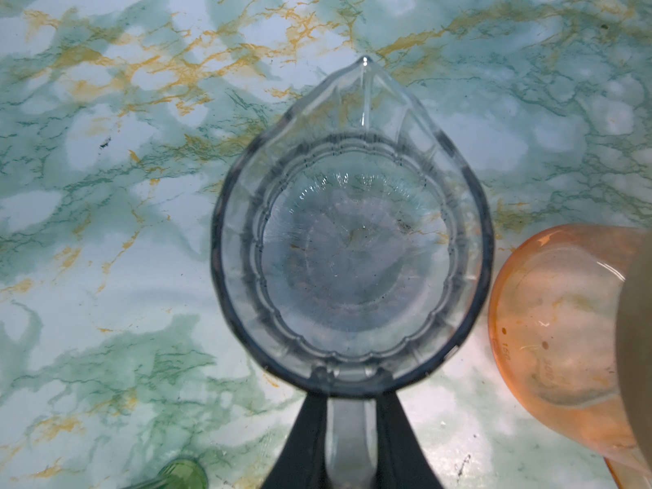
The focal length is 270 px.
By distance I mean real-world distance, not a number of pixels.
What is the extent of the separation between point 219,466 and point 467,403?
0.14 m

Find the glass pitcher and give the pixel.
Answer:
[352,254]

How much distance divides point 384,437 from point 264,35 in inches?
8.61

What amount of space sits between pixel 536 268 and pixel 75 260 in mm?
285

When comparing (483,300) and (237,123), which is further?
(237,123)

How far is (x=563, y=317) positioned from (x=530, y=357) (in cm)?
3.0

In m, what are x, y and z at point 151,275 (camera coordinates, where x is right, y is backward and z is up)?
(-0.107, -0.182, -0.017)

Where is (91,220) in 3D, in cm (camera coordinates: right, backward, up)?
(-14.9, -18.9, 1.5)

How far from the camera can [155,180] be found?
186 millimetres

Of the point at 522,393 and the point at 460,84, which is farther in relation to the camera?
the point at 460,84

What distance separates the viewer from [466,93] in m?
0.17

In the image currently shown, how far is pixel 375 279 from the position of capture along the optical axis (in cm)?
16.1

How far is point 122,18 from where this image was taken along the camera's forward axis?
19.6 centimetres

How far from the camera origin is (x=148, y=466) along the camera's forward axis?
0.576ft

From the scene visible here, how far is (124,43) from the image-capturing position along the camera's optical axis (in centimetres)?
19.5

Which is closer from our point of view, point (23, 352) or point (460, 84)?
point (460, 84)

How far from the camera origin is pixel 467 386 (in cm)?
15.6

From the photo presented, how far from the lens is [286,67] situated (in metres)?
0.18
